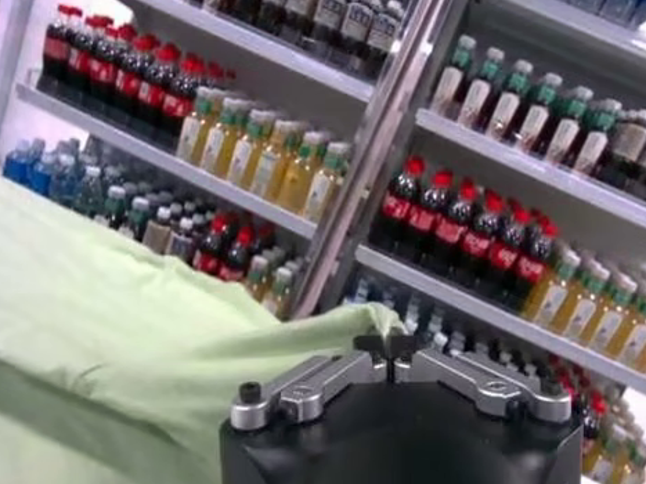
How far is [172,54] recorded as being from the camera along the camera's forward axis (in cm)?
120.5

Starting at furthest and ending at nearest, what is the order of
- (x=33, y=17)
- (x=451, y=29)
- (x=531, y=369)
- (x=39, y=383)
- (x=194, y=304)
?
(x=33, y=17), (x=531, y=369), (x=451, y=29), (x=194, y=304), (x=39, y=383)

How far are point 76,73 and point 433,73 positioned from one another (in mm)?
908

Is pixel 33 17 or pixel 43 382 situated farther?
pixel 33 17

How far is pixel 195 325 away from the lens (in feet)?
1.232

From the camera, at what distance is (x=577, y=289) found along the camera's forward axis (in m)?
1.014

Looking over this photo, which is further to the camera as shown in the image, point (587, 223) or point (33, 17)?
point (33, 17)

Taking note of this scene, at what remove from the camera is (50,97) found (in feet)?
4.099

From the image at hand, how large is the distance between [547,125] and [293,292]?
0.723 m

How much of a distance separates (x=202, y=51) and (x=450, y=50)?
79.9 cm

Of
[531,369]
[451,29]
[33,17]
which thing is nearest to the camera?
[451,29]

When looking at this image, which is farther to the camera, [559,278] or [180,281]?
[559,278]

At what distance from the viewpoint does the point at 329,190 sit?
1129 mm

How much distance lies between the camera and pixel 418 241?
3.615 ft

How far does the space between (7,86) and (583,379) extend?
235.6 cm

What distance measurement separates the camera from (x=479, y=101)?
1027mm

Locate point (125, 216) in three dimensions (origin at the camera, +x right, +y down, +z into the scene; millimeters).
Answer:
(-529, -69, 1305)

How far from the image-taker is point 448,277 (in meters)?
1.100

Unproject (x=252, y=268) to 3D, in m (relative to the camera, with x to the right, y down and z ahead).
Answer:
(-0.175, 0.069, 1.195)

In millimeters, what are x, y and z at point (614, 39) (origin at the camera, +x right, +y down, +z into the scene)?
(650, -452, 951)

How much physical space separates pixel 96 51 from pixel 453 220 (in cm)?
98.9

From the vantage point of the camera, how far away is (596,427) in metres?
1.024

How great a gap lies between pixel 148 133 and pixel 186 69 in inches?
7.45
